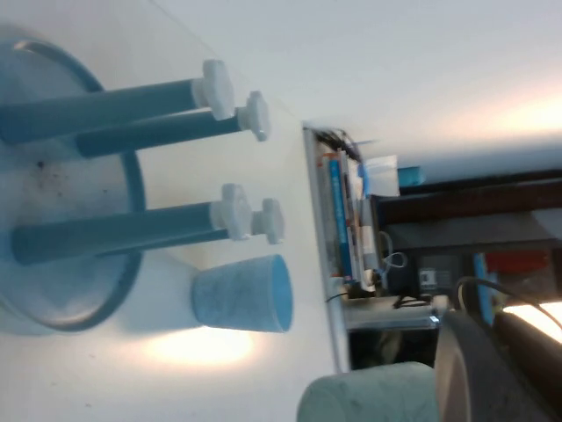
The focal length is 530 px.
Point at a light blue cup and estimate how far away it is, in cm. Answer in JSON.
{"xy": [244, 294], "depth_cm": 51.8}
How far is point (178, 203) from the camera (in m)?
0.564
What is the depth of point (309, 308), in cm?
99.8
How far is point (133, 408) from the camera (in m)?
0.424
